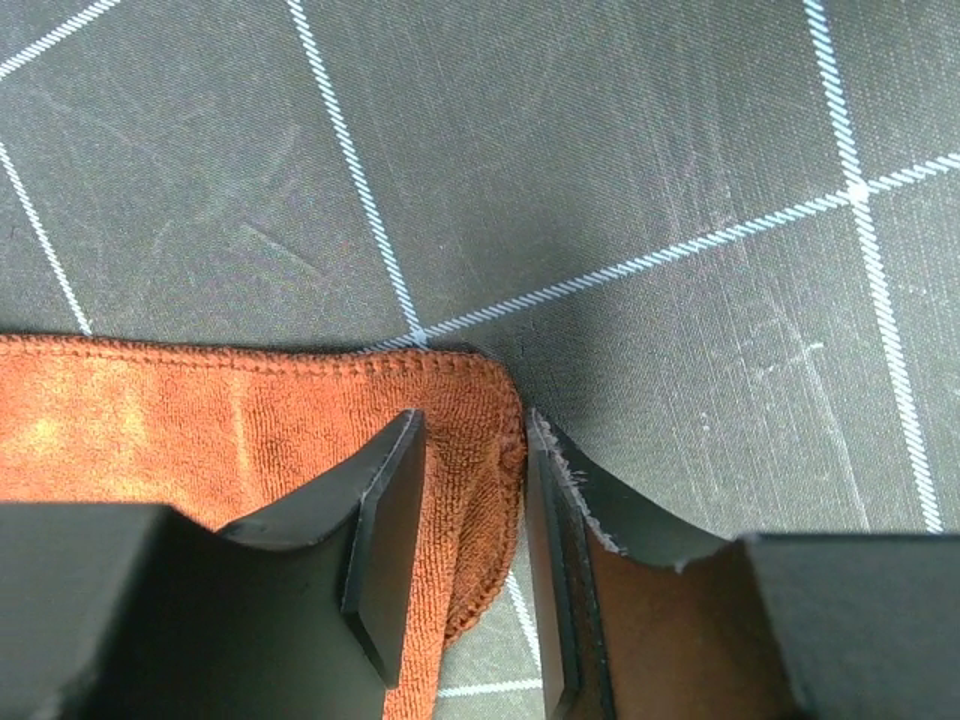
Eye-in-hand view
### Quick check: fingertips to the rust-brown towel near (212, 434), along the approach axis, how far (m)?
Around 0.013 meters forward.

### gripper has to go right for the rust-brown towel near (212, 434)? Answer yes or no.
no

